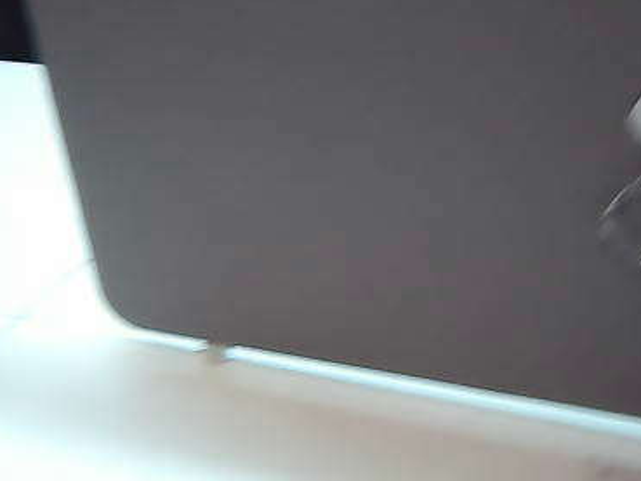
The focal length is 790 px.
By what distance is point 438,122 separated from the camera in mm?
495

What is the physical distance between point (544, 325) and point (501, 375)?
5.5 cm

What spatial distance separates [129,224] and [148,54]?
0.140 meters

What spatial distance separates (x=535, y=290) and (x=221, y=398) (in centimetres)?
26.2

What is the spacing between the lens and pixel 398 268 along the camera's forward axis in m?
0.555

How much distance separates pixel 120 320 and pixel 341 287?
214 millimetres

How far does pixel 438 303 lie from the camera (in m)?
0.557

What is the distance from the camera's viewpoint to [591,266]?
507mm

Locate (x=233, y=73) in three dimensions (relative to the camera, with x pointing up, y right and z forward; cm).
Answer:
(10.8, -5.7, 52.5)

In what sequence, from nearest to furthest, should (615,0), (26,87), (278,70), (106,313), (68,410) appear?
(615,0) < (278,70) < (68,410) < (106,313) < (26,87)

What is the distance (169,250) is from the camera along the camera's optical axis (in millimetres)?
617

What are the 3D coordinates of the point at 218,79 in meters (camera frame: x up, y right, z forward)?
(0.106, -0.068, 0.531)

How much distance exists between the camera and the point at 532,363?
0.555 meters

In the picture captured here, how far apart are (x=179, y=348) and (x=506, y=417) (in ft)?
0.934

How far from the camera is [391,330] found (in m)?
0.582

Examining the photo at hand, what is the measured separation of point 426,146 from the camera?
505 millimetres

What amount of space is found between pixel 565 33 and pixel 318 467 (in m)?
0.327

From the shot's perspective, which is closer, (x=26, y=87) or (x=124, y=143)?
(x=124, y=143)

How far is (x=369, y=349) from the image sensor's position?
0.597m

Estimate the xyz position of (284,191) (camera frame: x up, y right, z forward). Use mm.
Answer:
(34, -25, 556)

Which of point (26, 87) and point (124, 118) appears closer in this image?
point (124, 118)

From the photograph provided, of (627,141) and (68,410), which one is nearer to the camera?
(627,141)

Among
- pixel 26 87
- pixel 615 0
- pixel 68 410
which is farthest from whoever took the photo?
pixel 26 87
